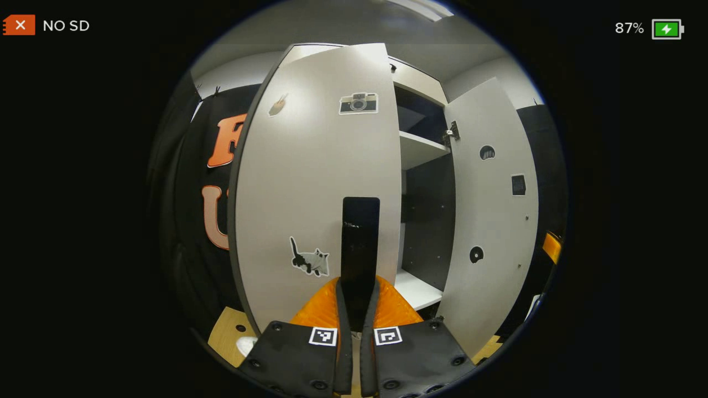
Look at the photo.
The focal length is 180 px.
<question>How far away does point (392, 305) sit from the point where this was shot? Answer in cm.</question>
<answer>9.4 cm</answer>
